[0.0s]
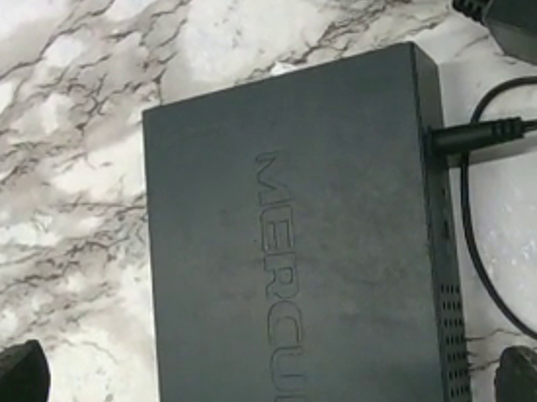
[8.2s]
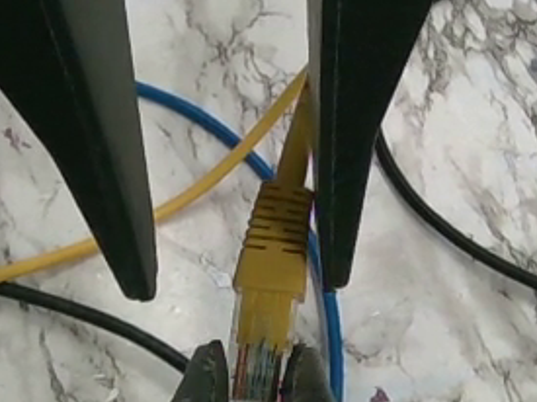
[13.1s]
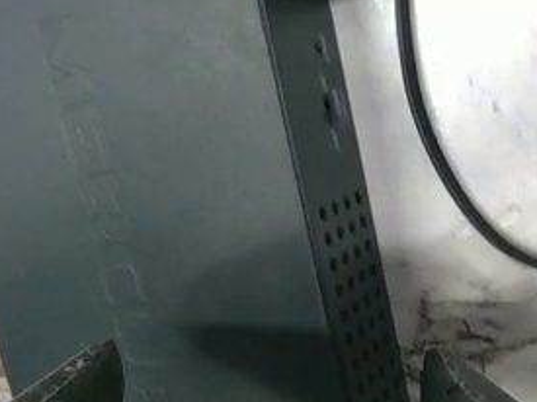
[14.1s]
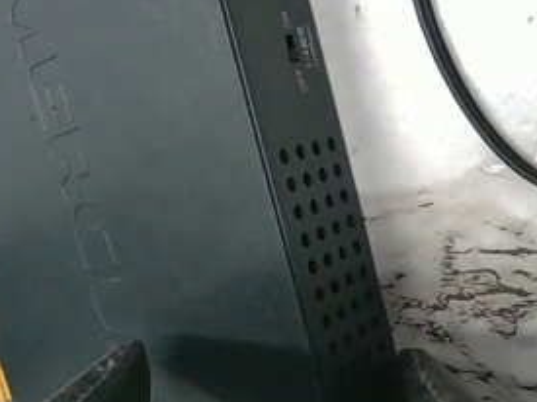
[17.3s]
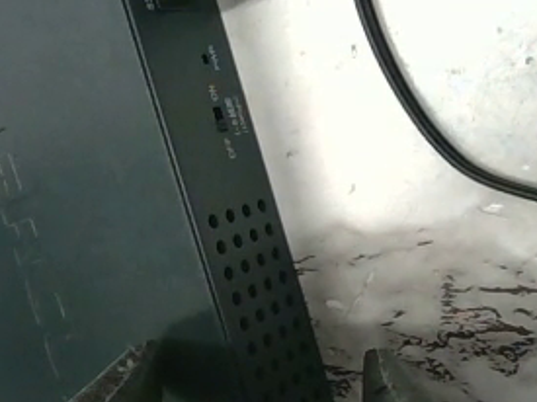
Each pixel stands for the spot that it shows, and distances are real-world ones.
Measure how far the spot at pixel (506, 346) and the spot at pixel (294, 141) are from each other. Approximately 56 mm
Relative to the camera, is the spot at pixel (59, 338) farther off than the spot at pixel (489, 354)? Yes
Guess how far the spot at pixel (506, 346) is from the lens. Approximately 133 mm
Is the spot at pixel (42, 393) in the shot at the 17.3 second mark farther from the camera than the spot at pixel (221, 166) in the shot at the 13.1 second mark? Yes
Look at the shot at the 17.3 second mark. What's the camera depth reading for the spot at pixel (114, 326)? Approximately 156 mm
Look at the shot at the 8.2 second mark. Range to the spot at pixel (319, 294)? Approximately 343 mm
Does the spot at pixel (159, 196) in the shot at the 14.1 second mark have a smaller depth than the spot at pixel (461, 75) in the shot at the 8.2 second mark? Yes
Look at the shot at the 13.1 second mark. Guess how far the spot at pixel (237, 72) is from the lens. Approximately 138 mm
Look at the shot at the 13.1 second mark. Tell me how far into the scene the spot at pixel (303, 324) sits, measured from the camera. Approximately 141 mm
